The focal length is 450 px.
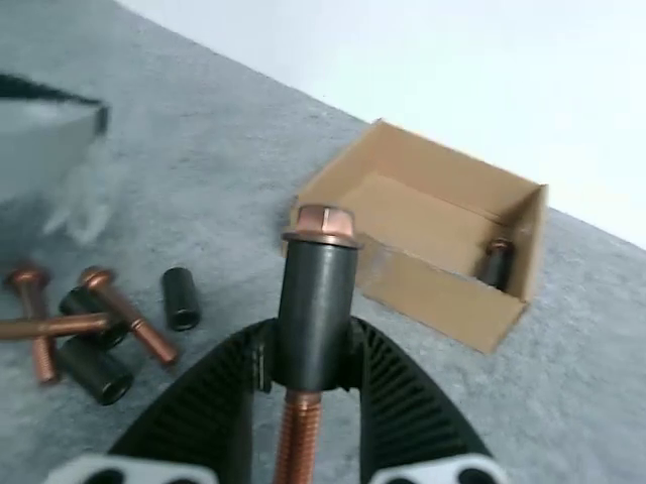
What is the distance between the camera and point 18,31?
499mm

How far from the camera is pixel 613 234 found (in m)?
0.419

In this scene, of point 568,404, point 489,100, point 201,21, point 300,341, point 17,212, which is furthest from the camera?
point 201,21

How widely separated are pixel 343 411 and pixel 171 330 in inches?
4.05

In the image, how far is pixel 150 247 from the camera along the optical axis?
292 millimetres

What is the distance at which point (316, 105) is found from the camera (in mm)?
505

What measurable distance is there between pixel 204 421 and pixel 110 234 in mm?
244

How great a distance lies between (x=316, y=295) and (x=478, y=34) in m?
0.373

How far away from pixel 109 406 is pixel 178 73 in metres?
0.390

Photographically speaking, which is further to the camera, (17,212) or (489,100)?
(489,100)

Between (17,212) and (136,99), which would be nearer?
(17,212)

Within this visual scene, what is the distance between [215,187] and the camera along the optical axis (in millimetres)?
355

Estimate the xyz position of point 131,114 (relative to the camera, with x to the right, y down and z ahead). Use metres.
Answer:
(-0.183, -0.116, 0.413)

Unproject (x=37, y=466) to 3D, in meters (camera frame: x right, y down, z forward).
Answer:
(-0.123, 0.093, 0.187)

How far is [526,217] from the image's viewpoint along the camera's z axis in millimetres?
349

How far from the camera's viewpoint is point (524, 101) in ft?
1.338

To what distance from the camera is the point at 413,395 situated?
95 millimetres

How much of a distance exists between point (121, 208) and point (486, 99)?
326 millimetres

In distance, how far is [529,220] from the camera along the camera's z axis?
13.27 inches

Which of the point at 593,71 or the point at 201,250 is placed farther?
the point at 593,71

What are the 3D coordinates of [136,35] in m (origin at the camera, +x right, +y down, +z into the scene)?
(-0.240, -0.251, 0.554)

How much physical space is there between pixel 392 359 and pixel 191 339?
0.170 metres

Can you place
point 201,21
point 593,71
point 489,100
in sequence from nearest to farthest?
1. point 593,71
2. point 489,100
3. point 201,21
